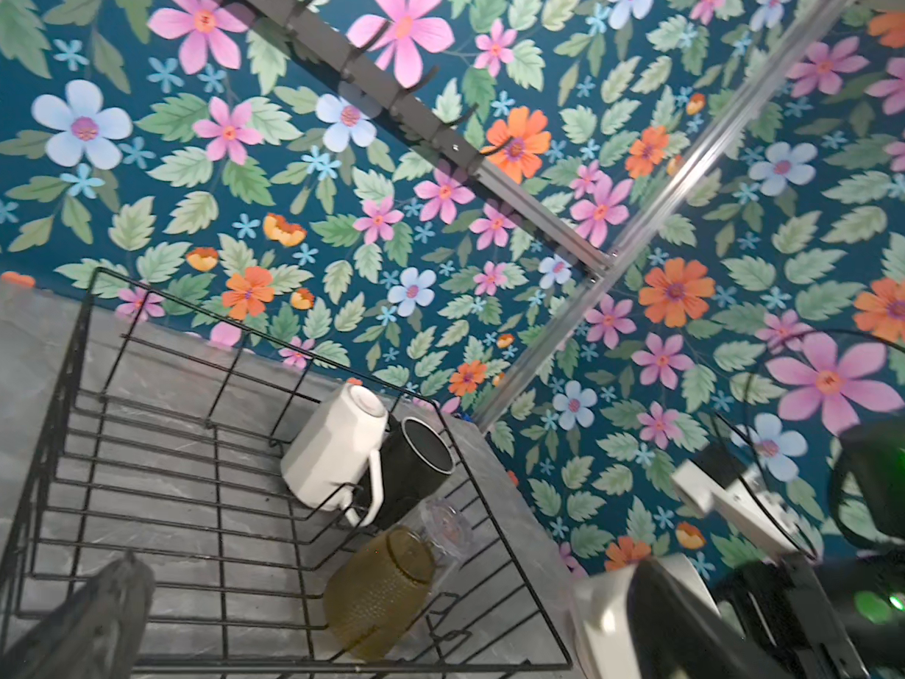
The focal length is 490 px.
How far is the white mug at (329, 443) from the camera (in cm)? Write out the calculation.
Actual size: about 9.0 cm
Edges: (300, 431), (380, 465)
Size in pixels = sqrt((380 - 300)^2 + (465 - 431)^2) = 87 px
Distance from the camera = focal length * actual size / size in pixels = 490 * 9.0 / 87 = 50.7 cm
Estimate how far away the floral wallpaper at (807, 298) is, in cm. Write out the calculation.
Actual size: about 72.4 cm
Edges: (807, 51), (807, 535)
Size in pixels = 535 - 51 = 484 px
Distance from the camera = focal length * actual size / size in pixels = 490 * 72.4 / 484 = 73.3 cm
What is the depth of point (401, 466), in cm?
53.6
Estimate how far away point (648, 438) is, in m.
0.84
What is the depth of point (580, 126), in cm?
77.7
